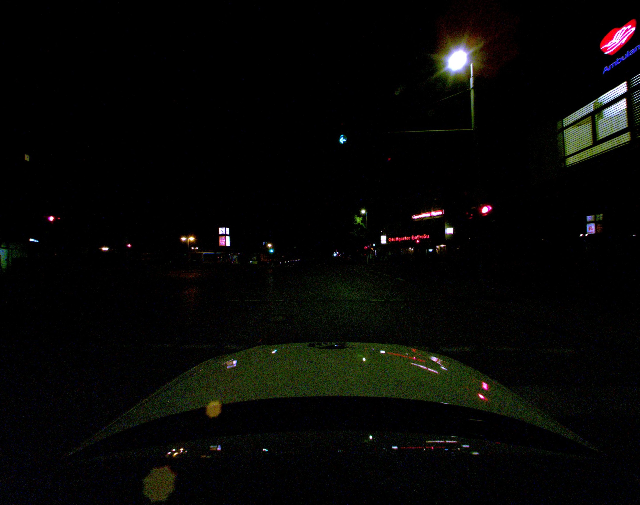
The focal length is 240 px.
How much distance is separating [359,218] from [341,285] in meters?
28.4

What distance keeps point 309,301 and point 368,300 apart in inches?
77.0

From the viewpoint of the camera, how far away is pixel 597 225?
12960mm

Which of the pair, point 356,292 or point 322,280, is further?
point 322,280

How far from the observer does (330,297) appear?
8391mm

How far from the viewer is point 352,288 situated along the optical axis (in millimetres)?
10531

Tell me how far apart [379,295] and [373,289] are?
142 centimetres

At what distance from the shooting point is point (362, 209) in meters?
38.9

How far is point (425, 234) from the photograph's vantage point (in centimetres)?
3478

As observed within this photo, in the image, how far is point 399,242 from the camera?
38.2 metres

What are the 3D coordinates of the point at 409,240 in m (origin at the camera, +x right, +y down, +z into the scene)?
(13.05, -1.58, 36.81)

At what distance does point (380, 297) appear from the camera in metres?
8.40

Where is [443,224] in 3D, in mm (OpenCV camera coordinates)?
(16277, -3631, 32844)

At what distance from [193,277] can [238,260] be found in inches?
1356

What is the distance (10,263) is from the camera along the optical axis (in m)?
25.0

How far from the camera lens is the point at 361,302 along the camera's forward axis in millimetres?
7506

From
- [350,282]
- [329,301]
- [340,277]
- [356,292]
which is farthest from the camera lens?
[340,277]

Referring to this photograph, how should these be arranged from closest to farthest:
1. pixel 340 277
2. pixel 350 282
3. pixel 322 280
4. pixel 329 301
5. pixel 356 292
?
pixel 329 301
pixel 356 292
pixel 350 282
pixel 322 280
pixel 340 277

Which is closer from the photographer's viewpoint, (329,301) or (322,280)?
(329,301)

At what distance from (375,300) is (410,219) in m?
32.0

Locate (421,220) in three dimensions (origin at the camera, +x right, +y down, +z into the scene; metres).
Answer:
(14.27, -4.44, 35.39)

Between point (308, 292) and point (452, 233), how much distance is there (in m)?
30.5

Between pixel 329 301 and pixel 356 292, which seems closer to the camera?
pixel 329 301
